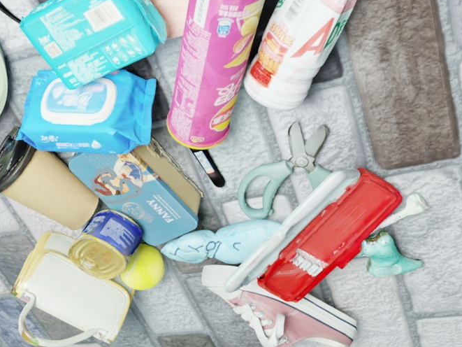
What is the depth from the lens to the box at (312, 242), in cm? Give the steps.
Edges: (224, 289), (401, 195)
Actual size across the line of sight ≈ 23.7 cm
Apparent size = √((401 - 224)² + (289 - 195)²) = 200 px
Focal length ≈ 640 px
Depth = focal length · actual size / apparent size = 640 · 23.7 / 200 = 75.8 cm
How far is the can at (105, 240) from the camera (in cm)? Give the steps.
Edges: (127, 216), (86, 273)
Actual size across the line of sight ≈ 9.3 cm
Apparent size = √((127 - 86)² + (273 - 216)²) = 70 px
Depth = focal length · actual size / apparent size = 640 · 9.3 / 70 = 85.0 cm
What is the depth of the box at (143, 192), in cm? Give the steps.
Edges: (84, 153), (172, 240)
Actual size across the line of sight ≈ 15.6 cm
Apparent size = √((172 - 84)² + (240 - 153)²) = 124 px
Depth = focal length · actual size / apparent size = 640 · 15.6 / 124 = 80.5 cm
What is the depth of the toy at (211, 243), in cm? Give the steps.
Edges: (161, 250), (279, 226)
Actual size across the line of sight ≈ 15.8 cm
Apparent size = √((279 - 161)² + (250 - 226)²) = 120 px
Depth = focal length · actual size / apparent size = 640 · 15.8 / 120 = 84.3 cm
